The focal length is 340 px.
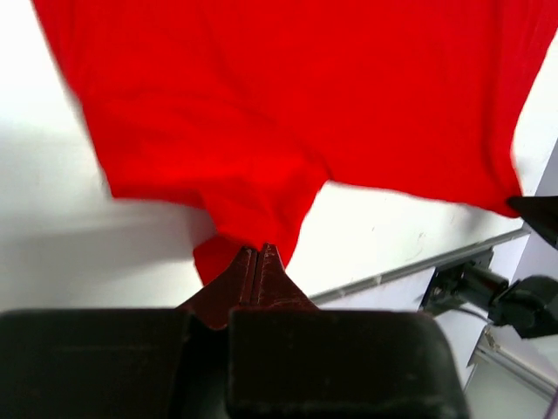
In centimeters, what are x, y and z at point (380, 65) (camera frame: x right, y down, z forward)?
(9.6, -13.0, 30.2)

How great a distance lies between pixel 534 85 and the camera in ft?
1.63

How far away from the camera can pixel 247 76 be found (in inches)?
9.30

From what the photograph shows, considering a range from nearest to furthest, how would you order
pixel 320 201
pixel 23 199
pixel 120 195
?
pixel 23 199 < pixel 120 195 < pixel 320 201

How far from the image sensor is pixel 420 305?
533mm

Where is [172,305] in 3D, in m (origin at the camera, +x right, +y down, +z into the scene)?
(-0.078, 0.072, 0.266)

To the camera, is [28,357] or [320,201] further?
[320,201]

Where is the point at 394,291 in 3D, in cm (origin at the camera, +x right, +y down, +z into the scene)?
(16.6, 10.7, 46.2)

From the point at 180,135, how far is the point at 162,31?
60 mm

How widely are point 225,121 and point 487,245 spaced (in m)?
0.58

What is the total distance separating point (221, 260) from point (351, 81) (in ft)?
0.61

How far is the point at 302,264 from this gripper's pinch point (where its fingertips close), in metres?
0.20

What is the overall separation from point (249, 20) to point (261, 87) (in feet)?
0.14

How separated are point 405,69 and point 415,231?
214 millimetres

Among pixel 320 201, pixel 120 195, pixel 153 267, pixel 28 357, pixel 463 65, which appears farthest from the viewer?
pixel 463 65

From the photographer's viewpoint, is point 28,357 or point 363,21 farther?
point 363,21

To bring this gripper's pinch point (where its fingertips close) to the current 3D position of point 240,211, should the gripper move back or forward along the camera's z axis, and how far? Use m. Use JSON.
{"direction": "forward", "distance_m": 0.106}

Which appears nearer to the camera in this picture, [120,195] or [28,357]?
[28,357]

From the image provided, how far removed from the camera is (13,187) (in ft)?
0.59

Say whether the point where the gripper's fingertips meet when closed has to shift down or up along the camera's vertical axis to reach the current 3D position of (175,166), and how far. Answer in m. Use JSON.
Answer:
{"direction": "up", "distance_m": 0.047}

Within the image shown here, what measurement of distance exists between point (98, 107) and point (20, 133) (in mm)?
40

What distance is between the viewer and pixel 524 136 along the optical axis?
0.55 m

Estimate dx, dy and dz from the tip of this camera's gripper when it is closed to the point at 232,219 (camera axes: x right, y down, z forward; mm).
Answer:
(-24, -12, 101)

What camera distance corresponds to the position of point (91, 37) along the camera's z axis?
0.573 ft

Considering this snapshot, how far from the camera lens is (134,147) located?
0.668ft

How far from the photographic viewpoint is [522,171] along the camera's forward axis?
0.60 m

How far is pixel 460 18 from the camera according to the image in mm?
340
